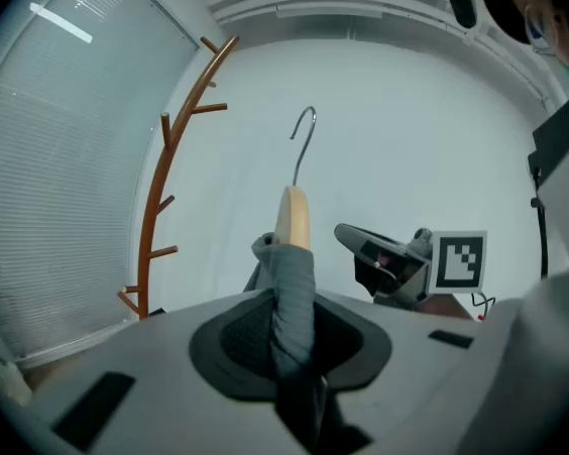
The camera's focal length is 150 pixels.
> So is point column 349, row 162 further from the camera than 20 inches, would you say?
Yep
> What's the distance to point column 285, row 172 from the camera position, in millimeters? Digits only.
786
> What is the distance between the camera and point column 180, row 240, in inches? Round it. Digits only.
37
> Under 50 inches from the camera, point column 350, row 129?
Yep
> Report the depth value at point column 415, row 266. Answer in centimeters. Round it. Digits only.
15
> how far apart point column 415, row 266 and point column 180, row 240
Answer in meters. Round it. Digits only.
1.17
